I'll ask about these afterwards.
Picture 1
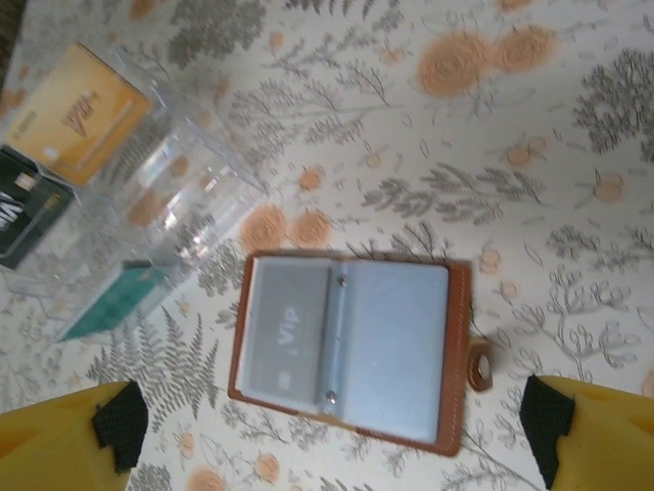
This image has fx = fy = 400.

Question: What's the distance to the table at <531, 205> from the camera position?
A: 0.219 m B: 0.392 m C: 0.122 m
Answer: A

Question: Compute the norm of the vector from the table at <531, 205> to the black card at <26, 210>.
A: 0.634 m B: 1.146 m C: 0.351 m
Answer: C

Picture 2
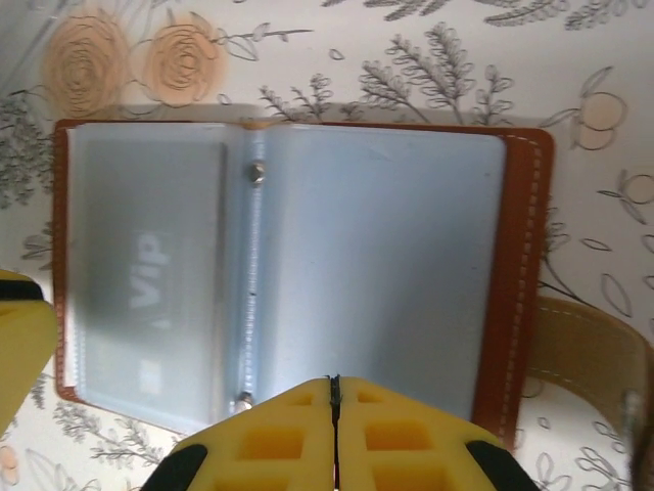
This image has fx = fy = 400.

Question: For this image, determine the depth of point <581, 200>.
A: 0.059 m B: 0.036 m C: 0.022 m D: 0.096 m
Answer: D

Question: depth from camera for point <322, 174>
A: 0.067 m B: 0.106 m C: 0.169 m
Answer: B

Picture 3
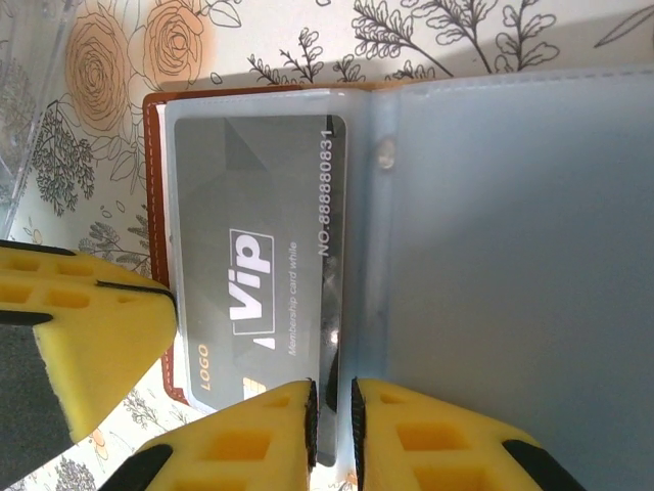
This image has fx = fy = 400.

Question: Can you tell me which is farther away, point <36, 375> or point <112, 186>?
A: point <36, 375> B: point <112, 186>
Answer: B

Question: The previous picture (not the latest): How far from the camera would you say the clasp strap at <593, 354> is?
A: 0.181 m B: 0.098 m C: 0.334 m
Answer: B

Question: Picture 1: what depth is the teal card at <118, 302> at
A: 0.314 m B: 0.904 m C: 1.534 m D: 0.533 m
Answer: A

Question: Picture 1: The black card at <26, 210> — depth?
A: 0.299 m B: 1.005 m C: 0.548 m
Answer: A

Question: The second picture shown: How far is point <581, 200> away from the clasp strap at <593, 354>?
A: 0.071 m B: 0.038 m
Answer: B

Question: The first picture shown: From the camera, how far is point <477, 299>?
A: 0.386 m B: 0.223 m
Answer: B

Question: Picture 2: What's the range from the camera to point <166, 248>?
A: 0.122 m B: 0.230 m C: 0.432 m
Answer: A

